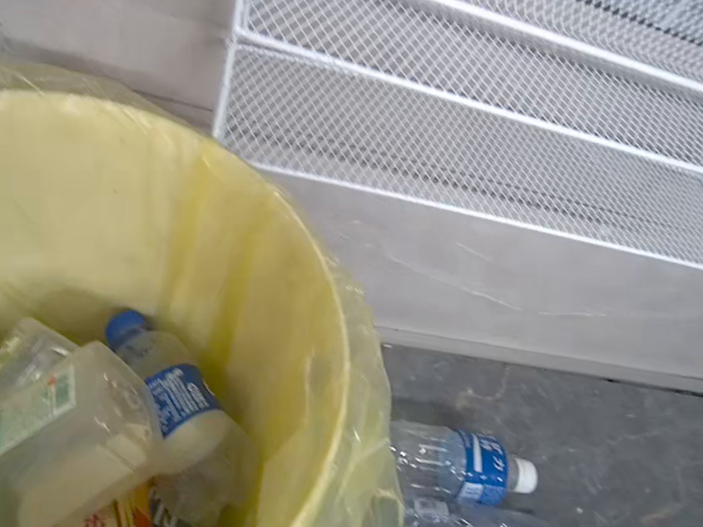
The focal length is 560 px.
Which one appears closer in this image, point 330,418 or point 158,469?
point 330,418

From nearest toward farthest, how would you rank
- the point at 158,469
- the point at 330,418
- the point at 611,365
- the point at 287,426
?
the point at 330,418
the point at 287,426
the point at 158,469
the point at 611,365

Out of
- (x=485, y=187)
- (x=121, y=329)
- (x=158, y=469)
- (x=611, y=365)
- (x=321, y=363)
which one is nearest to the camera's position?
(x=321, y=363)

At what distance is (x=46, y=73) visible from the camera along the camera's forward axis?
0.29m

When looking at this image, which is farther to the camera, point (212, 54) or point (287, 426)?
point (212, 54)

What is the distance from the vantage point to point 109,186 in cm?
33.8

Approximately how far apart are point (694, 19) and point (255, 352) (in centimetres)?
35.7

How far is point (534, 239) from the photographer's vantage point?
0.59 meters

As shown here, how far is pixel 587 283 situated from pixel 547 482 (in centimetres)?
21.3

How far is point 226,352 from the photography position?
0.39 meters

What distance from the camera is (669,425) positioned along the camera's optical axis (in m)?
0.74

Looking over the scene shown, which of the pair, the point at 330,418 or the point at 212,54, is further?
the point at 212,54

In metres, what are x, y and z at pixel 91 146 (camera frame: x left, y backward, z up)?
(0.149, -0.316, 0.063)

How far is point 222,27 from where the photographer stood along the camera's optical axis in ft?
1.30

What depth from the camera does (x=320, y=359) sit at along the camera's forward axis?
281mm

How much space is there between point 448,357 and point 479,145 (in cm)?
28.1

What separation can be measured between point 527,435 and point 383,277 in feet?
0.79

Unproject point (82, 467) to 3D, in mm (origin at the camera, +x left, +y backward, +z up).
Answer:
(138, -280, -98)

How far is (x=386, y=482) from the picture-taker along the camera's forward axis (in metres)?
0.24

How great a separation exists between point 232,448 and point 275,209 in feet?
0.49

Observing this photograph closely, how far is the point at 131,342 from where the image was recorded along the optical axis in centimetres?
38.6

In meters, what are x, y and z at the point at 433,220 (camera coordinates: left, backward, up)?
(-0.079, -0.557, 0.040)

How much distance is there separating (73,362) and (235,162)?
0.13 m
